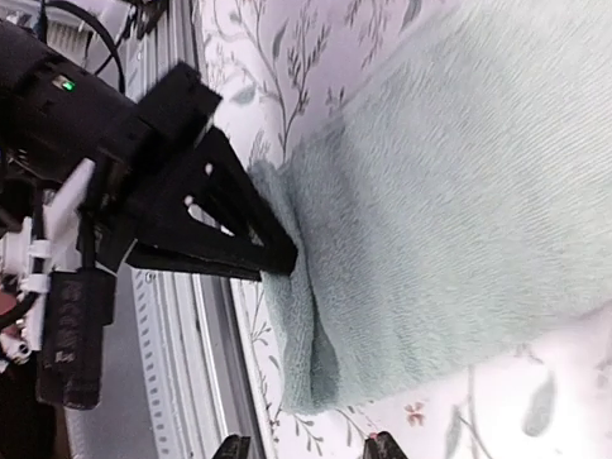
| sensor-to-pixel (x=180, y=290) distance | 0.324 metres |
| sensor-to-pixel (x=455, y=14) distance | 0.168 metres |
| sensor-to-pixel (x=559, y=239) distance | 0.132 metres |
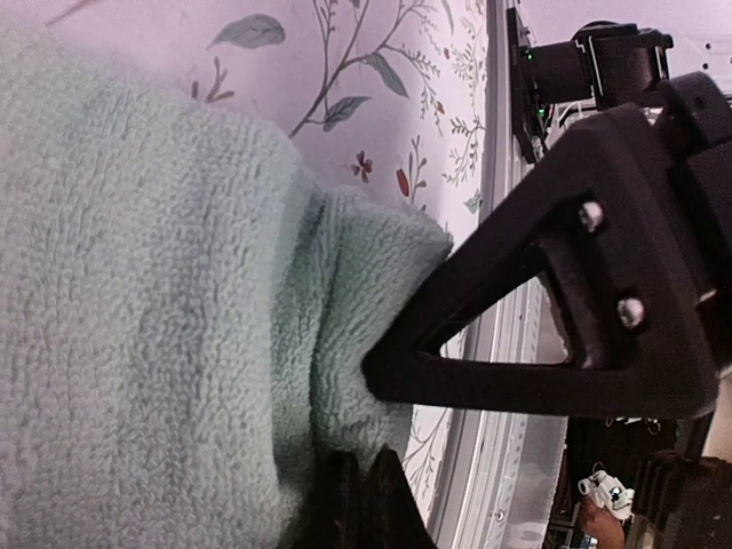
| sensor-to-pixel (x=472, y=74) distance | 0.223 metres |
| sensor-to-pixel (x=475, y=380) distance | 0.079 metres |
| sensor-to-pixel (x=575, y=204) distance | 0.073 metres |
